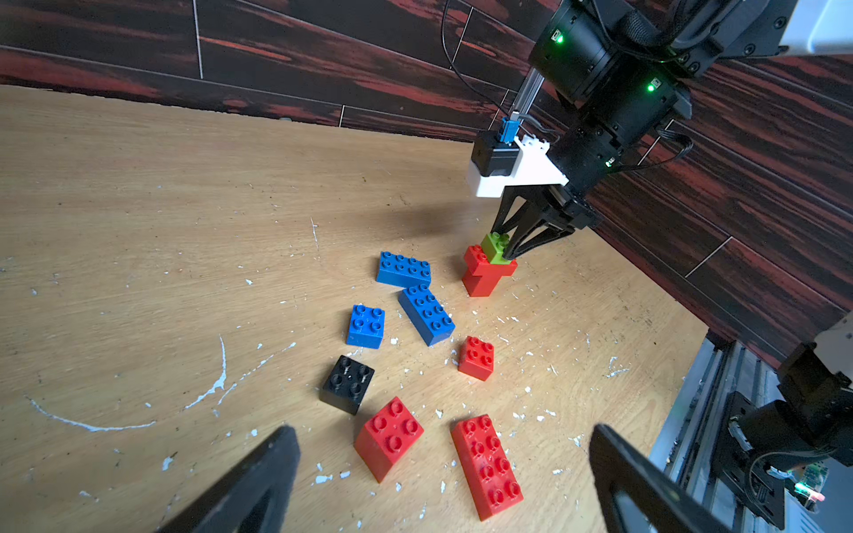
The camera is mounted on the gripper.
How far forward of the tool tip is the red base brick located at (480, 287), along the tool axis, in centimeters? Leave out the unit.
26.7

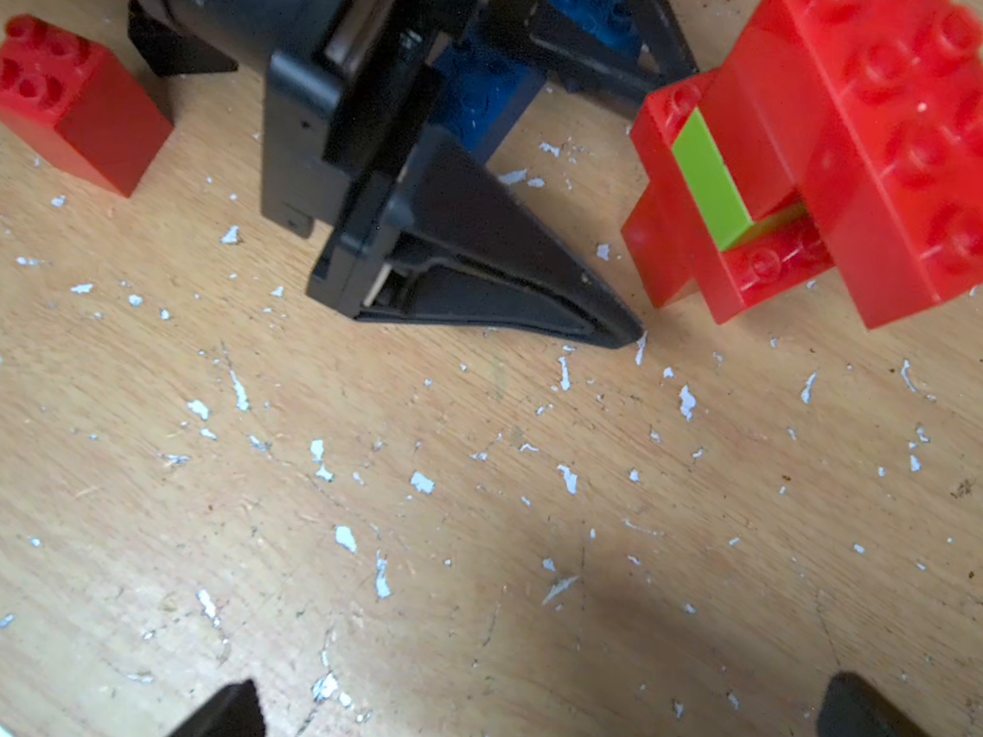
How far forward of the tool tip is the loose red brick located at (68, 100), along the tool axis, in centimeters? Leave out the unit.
13.7

